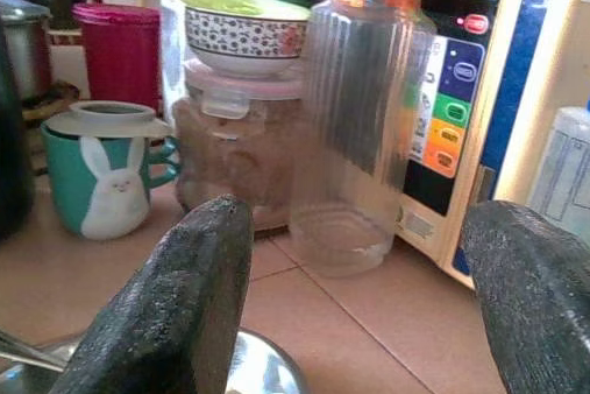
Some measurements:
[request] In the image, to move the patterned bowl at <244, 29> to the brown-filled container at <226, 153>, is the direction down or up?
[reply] down
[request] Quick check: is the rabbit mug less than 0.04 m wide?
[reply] nope
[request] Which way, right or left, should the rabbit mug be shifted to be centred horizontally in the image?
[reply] right
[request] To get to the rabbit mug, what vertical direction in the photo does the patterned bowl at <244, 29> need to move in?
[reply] down
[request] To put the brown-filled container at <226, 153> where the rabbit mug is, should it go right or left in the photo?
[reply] left
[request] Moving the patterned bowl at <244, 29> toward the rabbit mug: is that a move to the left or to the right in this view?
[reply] left
